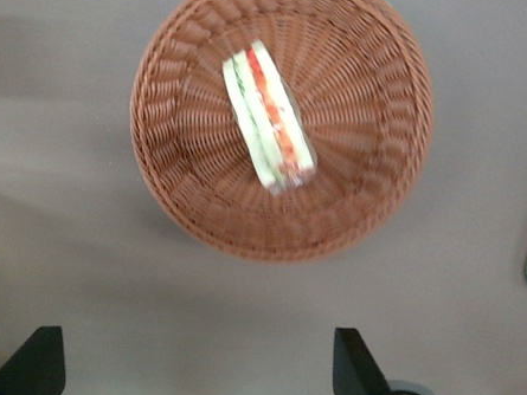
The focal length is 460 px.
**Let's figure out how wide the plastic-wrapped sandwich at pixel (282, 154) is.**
Approximately 0.052 m

